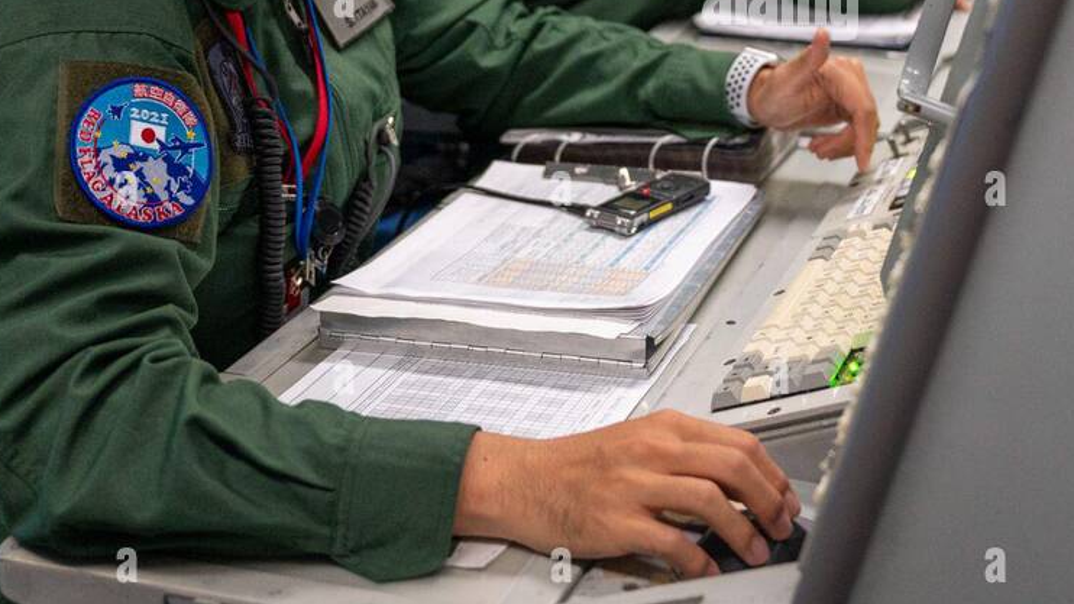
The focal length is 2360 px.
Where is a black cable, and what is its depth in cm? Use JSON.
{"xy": [258, 131], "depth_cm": 170.0}
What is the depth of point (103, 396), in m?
1.472
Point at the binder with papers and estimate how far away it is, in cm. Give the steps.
Position in the image: (537, 275)
Opposite edges: (316, 306), (753, 226)
Apparent size = √((753 - 316)² + (306 - 226)²) = 444 px
Actual size ≈ 33.3 cm
Depth = focal length × actual size / apparent size = 2360 × 33.3 / 444 = 177.0 cm
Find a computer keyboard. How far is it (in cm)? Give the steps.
Position in the image: (825, 297)
Opposite edges: (730, 409), (914, 151)
Apparent size = √((914 - 730)² + (409 - 151)²) = 317 px
Actual size ≈ 22.7 cm
Depth = focal length × actual size / apparent size = 2360 × 22.7 / 317 = 169.0 cm
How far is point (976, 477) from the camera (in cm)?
135.4
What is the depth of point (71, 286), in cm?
150.2
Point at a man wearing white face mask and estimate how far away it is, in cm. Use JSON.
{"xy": [255, 102], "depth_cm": 170.3}
